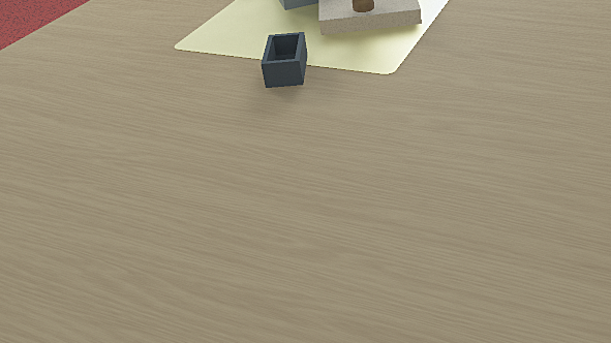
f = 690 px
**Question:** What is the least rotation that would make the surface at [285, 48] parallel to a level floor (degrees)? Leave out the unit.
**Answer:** 90

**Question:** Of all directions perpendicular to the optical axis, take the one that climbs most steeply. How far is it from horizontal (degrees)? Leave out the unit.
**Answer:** 54

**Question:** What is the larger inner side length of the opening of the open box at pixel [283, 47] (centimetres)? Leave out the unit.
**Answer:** 6.6

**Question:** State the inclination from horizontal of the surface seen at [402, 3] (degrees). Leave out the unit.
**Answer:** 0

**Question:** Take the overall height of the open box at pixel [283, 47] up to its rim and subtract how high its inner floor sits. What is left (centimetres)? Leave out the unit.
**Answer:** 2.6

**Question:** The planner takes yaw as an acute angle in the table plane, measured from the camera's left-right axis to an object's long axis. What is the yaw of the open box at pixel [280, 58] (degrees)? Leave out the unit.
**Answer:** 86

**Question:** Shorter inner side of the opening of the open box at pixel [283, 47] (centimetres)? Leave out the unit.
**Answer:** 3.3

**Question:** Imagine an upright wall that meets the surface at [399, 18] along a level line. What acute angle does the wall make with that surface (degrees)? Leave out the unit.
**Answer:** 0

